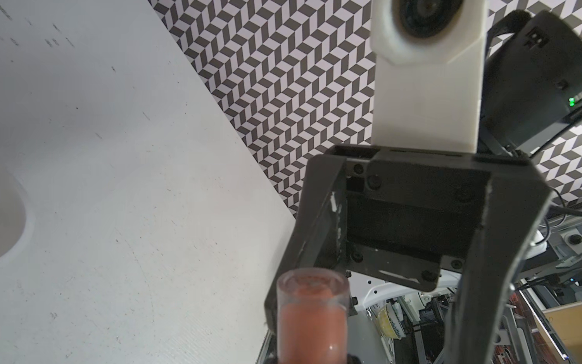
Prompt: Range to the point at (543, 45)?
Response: 141 mm

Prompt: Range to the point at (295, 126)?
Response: 685 mm

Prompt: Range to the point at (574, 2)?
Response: 482 mm

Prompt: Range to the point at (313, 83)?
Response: 640 mm

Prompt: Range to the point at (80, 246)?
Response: 293 mm

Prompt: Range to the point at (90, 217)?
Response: 316 mm

